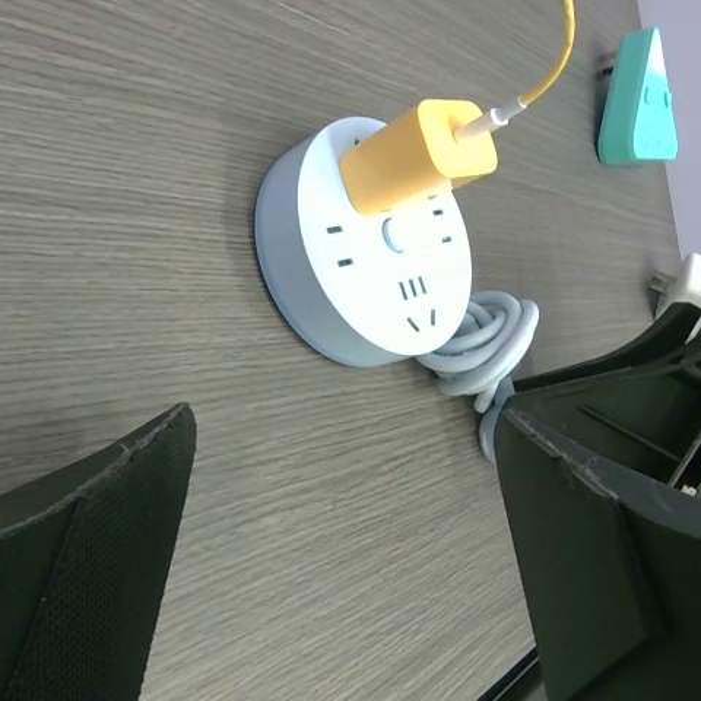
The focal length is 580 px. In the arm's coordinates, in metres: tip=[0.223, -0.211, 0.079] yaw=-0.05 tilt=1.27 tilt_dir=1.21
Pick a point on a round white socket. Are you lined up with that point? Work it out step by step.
Round white socket: at (370, 288)
Going straight down, the gripper lands at: (210, 443)
Gap right in the picture ≈ 0.044 m
Gap up in the picture ≈ 0.059 m
Picture right, in the arm's axes = (cos(yaw), sin(yaw)) = (cos(-0.05), sin(-0.05)) = (0.999, -0.050)
Picture up, in the arm's axes = (-sin(yaw), cos(yaw)) = (0.050, 0.999)
Move = gap right · picture right + gap up · picture up = 0.044 · (0.999, -0.050) + 0.059 · (0.050, 0.999) = (0.047, 0.057) m
New position = tip + move = (0.223, -0.211) + (0.047, 0.057) = (0.270, -0.154) m
Distance to move = √(0.047² + 0.057²) = 0.074 m
Lined up (within 0.02 m)? 0.074 ≥ 0.02, so no
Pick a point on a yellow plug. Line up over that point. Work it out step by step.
Yellow plug: at (412, 159)
Going straight down, the gripper lands at: (210, 443)
Gap right in the picture ≈ 0.030 m
Gap up in the picture ≈ 0.093 m
Picture right, in the arm's axes = (cos(yaw), sin(yaw)) = (cos(-0.05), sin(-0.05)) = (0.999, -0.050)
Picture up, in the arm's axes = (-sin(yaw), cos(yaw)) = (0.050, 0.999)
Move = gap right · picture right + gap up · picture up = 0.030 · (0.999, -0.050) + 0.093 · (0.050, 0.999) = (0.035, 0.091) m
New position = tip + move = (0.223, -0.211) + (0.035, 0.091) = (0.258, -0.120) m
Distance to move = √(0.035² + 0.091²) = 0.097 m
Lined up before moving (within 0.02 m)? 0.097 ≥ 0.02, so no
